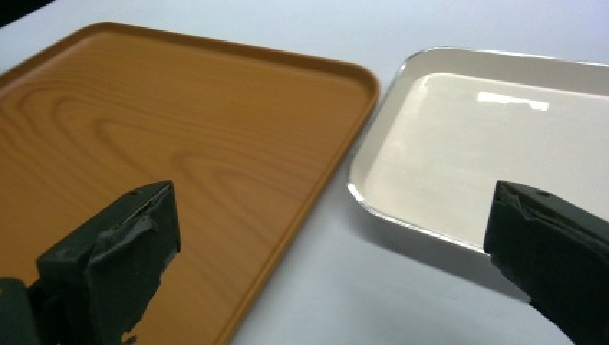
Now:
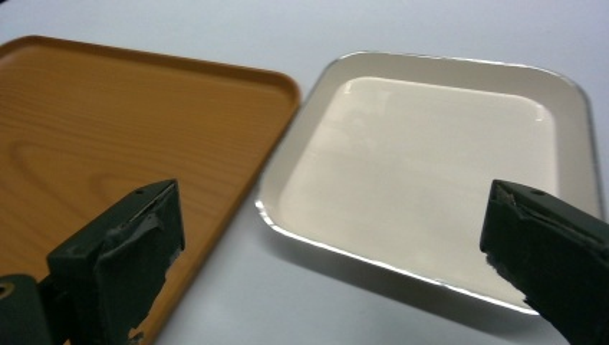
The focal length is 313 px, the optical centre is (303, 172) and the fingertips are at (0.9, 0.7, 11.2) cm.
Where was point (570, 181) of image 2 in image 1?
out of view
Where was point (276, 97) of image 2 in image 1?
[352, 88]
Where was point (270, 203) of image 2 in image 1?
[358, 188]
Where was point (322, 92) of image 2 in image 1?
[402, 86]
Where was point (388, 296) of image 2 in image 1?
[481, 284]
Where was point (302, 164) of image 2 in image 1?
[384, 154]
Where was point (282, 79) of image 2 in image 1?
[357, 71]
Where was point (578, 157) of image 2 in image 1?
out of view
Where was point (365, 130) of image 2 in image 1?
[447, 125]
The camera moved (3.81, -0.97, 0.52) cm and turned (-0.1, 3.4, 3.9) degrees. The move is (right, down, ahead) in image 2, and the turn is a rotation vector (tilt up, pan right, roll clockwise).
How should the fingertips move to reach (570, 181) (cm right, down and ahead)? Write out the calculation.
In image 1: out of view, so can't triangulate
Estimated depth ≈ 15.3 cm
Right of the camera ≈ 13.2 cm
Down from the camera ≈ 0.5 cm
From the fingertips = (right, down, depth) - fingertips = (13.2, 0.5, 15.3) - (0.9, 0.7, 11.2) = (12.3, -0.2, 4.1) cm
Would closing now pinch that exact spot? no
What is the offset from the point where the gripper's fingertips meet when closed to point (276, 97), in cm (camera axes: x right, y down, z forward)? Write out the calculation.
In image 1: (352, 88)
Lens distortion: small
Corrected for the turn = (352, 88) rotated by (0.1, -3.4, -3.9) degrees = (327, 86)
Shift in x = 327 - 276 = 51 px
Pixels from centre = 327 - 303 = 24 px
Depth = (focal length × move right - pixels from centre × move ahead) / shift = (313 × 3.81 - 24 × 0.52) / 51 = (1192.53 - 12.48) / 51 = 1180.05 / 51 = 23.1 cm
Right of the camera = (x - centre x) × depth / focal length = (276 - 303) × 23.1 / 313 = -2.0 cm
Down from the camera = (y - centre y) × depth / focal length = (97 - 172) × 23.1 / 313 = -5.5 cm
From the fingertips = (right, down, depth) - fingertips = (-2.0, -5.5, 23.1) - (0.9, 0.7, 11.2) = (-2.9, -6.2, 11.9) cm
Would closing now pinch that exact spot? no
